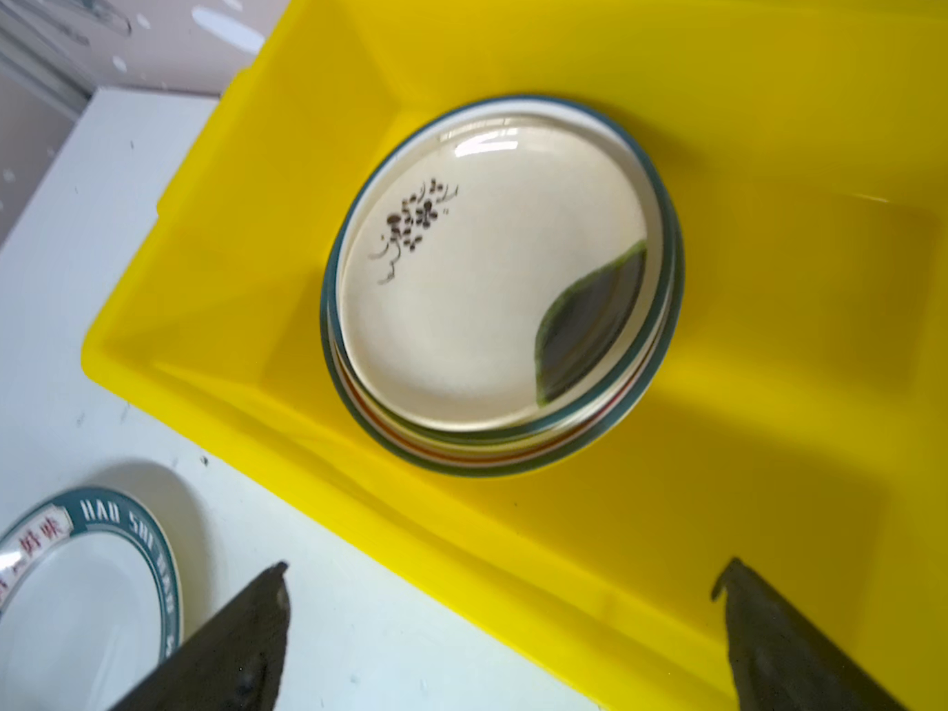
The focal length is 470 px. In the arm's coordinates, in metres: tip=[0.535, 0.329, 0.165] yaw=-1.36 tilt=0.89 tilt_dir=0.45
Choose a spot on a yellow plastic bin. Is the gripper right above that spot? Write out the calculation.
Yellow plastic bin: at (898, 428)
Spot straight below the gripper: (584, 554)
Gap right in the picture ≈ 0.140 m
Gap up in the picture ≈ 0.048 m
Picture right, in the arm's axes = (cos(yaw), sin(yaw)) = (cos(-1.36), sin(-1.36)) = (0.209, -0.978)
Picture up, in the arm's axes = (-sin(yaw), cos(yaw)) = (0.978, 0.209)
Move = gap right × picture right + gap up × picture up = 0.140 × (0.209, -0.978) + 0.048 × (0.978, 0.209) = (0.076, -0.127) m
Target = tip + move = (0.535, 0.329) + (0.076, -0.127) = (0.611, 0.202) m
Distance to move = √(0.076² + (-0.127)²) = 0.148 m
Lined up (within 0.02 m)? 0.148 ≥ 0.02, so no
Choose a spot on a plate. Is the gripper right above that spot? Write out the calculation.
Plate: at (66, 620)
Spot straight below the gripper: (584, 554)
Gap right in the picture ≈ -0.317 m
Gap up in the picture ≈ -0.038 m
Picture right, in the arm's axes = (cos(yaw), sin(yaw)) = (cos(-1.36), sin(-1.36)) = (0.209, -0.978)
Picture up, in the arm's axes = (-sin(yaw), cos(yaw)) = (0.978, 0.209)
Move = gap right × picture right + gap up × picture up = -0.317 × (0.209, -0.978) + (-0.038) × (0.978, 0.209) = (-0.103, 0.302) m
Target = tip + move = (0.535, 0.329) + (-0.103, 0.302) = (0.432, 0.631) m
Distance to move = √((-0.103)² + 0.302²) = 0.319 m
Lined up (within 0.02 m)? 0.319 ≥ 0.02, so no
